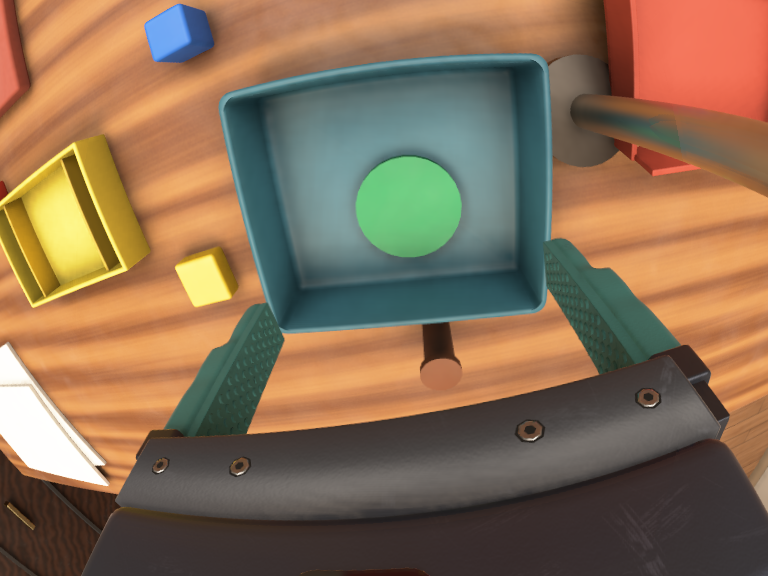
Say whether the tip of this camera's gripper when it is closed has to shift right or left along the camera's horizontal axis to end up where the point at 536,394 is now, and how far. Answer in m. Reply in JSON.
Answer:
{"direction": "right", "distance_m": 0.017}

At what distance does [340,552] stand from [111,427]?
494 mm

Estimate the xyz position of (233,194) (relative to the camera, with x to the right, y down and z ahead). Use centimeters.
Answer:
(-10.1, -6.2, 24.4)

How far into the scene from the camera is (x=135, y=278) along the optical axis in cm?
27.9

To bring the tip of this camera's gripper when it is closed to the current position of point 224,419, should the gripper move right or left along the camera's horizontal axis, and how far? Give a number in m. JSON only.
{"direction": "left", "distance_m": 0.057}

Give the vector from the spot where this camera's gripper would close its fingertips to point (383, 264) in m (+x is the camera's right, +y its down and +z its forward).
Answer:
(-0.009, -0.018, 0.107)

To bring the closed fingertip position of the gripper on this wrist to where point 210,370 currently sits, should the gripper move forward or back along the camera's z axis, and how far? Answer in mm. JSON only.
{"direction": "back", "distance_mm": 34}

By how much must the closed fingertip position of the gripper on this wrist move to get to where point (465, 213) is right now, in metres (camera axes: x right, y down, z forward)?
(0.043, -0.049, 0.088)

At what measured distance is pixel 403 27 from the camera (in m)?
0.191

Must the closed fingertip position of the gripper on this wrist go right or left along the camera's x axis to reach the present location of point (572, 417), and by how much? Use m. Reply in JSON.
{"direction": "right", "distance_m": 0.021}

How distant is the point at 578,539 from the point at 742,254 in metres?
0.358

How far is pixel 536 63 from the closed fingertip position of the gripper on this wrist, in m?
0.124

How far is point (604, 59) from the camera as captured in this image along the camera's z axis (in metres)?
0.189

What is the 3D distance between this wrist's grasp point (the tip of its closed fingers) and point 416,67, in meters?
0.107

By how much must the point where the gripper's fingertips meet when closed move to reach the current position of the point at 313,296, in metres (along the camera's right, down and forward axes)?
(-0.055, 0.003, 0.106)

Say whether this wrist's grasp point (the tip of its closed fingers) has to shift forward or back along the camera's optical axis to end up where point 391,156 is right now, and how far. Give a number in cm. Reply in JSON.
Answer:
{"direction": "forward", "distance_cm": 7.3}

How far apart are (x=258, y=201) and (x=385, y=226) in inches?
3.07

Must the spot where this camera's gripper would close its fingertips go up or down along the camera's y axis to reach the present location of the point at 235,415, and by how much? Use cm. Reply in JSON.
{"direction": "down", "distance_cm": 3.8}

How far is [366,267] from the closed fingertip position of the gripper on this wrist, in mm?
112

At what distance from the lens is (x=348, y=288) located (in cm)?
26.3
